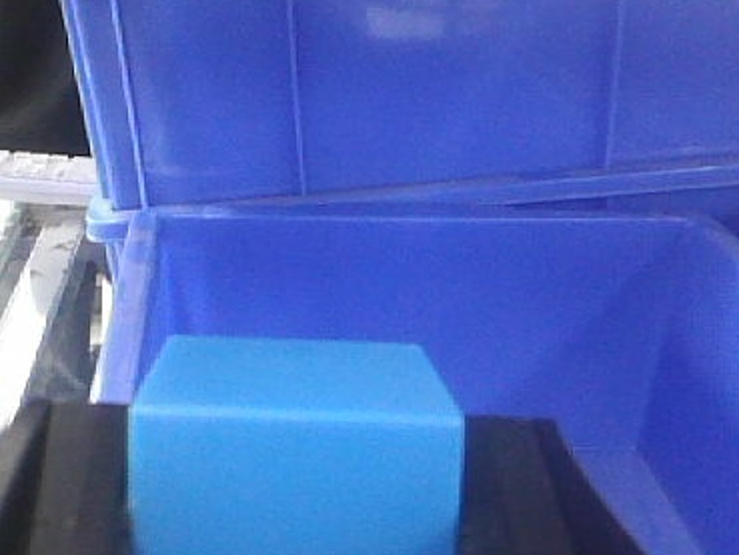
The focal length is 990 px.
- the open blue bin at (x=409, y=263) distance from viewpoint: 61.4 cm
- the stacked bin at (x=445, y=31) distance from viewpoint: 58.7 cm
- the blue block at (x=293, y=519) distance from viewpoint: 10.5 cm
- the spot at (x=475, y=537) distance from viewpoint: 9.9 cm
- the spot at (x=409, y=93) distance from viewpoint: 60.2 cm
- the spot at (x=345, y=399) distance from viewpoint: 10.7 cm
